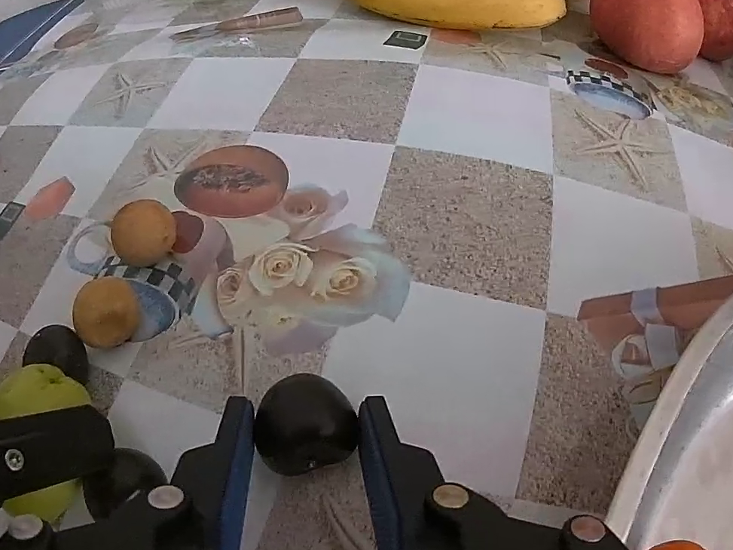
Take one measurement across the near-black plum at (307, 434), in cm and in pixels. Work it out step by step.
Physical size ≈ 2.6 cm
Endpoints: (289, 375), (318, 469)
Size in pixels = √((318 - 289)² + (469 - 375)²) = 98 px
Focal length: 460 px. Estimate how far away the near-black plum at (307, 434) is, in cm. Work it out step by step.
Distance = focal length · physical size / size in pixels = 460 · 2.6 / 98 = 12.2 cm
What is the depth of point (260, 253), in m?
0.169
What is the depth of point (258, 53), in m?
0.241
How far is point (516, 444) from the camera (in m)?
0.118
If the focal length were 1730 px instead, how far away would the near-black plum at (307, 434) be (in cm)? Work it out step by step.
Distance = focal length · physical size / size in pixels = 1730 · 2.6 / 98 = 45.9 cm
